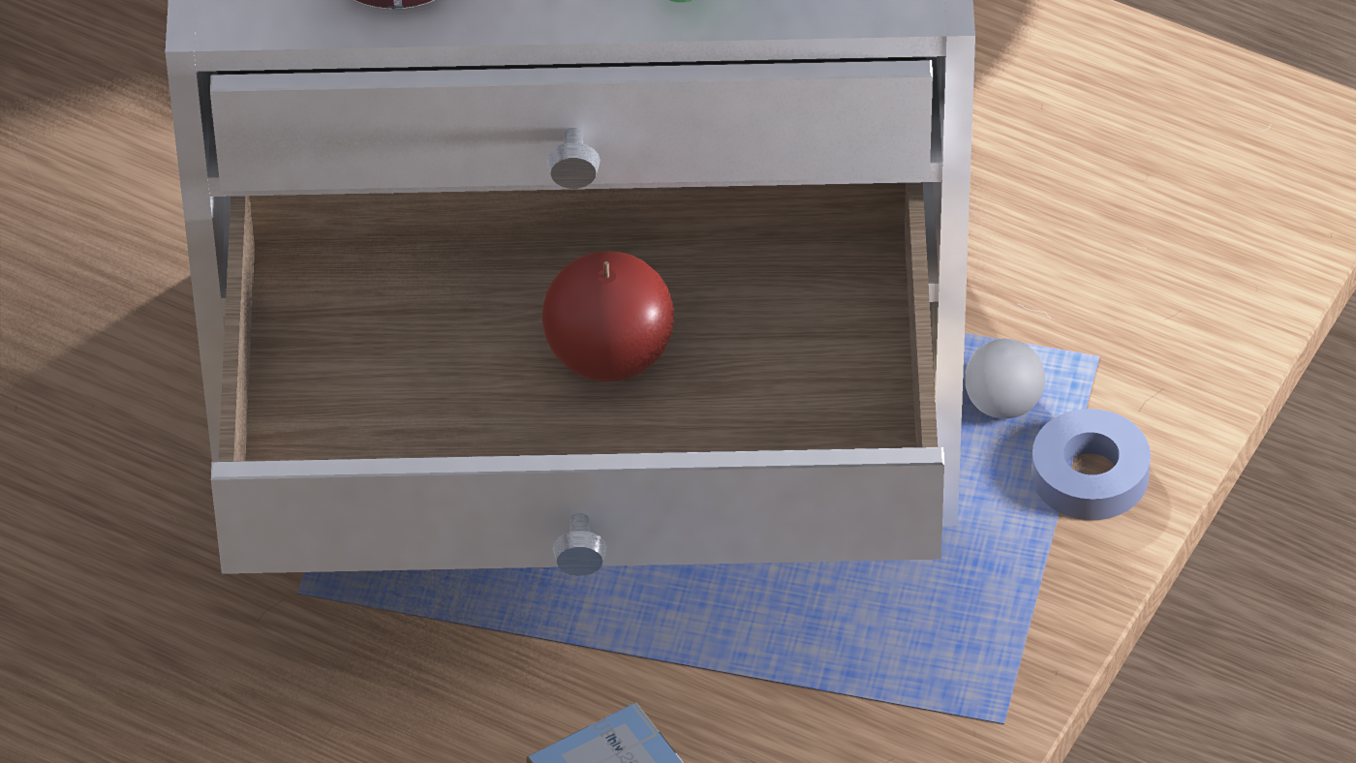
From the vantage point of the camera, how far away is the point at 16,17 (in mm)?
3624

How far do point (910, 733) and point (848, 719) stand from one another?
36mm

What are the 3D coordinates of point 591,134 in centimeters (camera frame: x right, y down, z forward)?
(-4.6, -13.0, 307.9)

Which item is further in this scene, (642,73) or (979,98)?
(979,98)

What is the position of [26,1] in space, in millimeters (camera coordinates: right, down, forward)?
(-404, -236, 3633)

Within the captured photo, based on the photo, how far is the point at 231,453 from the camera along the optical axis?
3.033m

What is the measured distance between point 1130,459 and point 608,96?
1.513ft

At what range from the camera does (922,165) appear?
3101 mm

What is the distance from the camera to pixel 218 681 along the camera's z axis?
3.283 metres

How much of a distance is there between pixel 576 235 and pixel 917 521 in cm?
29.0

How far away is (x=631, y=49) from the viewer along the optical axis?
10.000ft

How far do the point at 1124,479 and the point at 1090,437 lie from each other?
40 millimetres

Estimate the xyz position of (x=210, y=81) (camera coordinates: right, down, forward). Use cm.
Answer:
(-24.4, -15.6, 305.4)

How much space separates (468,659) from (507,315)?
0.740 feet

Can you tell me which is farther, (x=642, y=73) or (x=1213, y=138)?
(x=1213, y=138)

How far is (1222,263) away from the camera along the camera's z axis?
3477mm

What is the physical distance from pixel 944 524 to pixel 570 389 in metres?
0.304

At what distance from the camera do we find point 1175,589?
14.548 ft

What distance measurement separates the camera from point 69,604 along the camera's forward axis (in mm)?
3320

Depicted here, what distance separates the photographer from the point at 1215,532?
447.0 cm

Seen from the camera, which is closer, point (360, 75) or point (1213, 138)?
point (360, 75)
